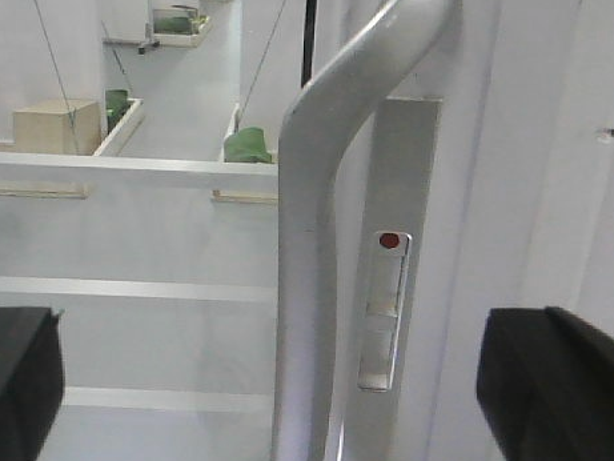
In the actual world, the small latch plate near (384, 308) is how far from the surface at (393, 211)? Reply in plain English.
Straight-line distance, the small latch plate near (384, 308) to the surface at (393, 211): 2.1 in.
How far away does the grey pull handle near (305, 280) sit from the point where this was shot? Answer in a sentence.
The depth of the grey pull handle near (305, 280) is 11.5 in.
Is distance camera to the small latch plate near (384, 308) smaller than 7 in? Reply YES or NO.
NO
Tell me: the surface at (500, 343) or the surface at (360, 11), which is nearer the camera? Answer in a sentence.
For the surface at (500, 343) versus the surface at (360, 11), closer to the camera is the surface at (500, 343).
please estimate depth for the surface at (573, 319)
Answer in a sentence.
The surface at (573, 319) has a depth from the camera of 4.5 in.
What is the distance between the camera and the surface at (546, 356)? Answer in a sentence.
From the viewpoint of this photo, the surface at (546, 356) is 4.1 in away.
